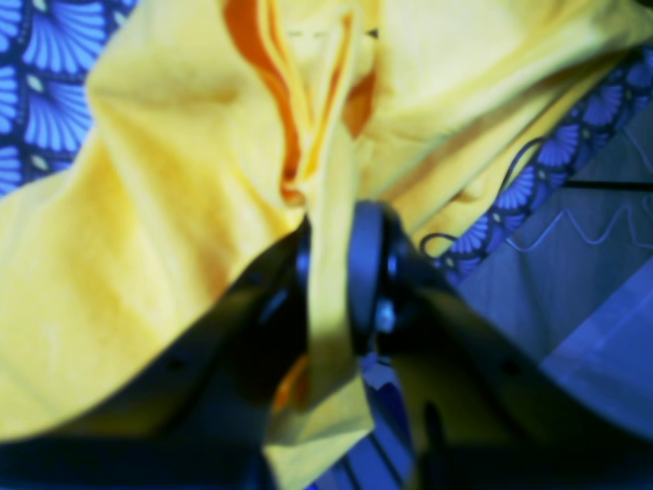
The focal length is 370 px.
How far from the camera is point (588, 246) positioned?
132.3cm

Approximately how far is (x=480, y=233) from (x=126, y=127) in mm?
177

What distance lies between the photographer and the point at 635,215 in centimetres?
135.9

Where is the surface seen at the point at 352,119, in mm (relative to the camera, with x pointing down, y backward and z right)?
(-53, -156, 11)

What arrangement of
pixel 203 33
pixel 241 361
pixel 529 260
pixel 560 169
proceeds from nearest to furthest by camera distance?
pixel 241 361
pixel 203 33
pixel 560 169
pixel 529 260

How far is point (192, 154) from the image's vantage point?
0.448 feet

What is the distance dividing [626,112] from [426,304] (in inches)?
9.24

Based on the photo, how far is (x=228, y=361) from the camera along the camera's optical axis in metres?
0.068

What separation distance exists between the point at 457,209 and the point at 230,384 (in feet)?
0.510

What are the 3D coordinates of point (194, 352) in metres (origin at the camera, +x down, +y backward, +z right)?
(0.020, -0.068, -0.024)

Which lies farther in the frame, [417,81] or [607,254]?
[607,254]

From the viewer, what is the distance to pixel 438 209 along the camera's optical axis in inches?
7.27

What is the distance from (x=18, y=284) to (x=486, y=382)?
0.150 m

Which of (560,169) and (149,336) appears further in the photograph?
(560,169)

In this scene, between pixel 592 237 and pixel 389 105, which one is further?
pixel 592 237

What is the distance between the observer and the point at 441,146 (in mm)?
178

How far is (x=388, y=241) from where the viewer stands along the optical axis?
0.098 metres

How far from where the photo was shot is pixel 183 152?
0.445 feet

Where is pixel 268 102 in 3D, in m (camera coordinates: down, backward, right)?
(-0.050, -0.132, -0.020)

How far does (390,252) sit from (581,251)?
60.32 inches

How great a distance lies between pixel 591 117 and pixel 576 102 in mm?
16

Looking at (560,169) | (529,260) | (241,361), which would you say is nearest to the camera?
(241,361)

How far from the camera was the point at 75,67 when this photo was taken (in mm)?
140
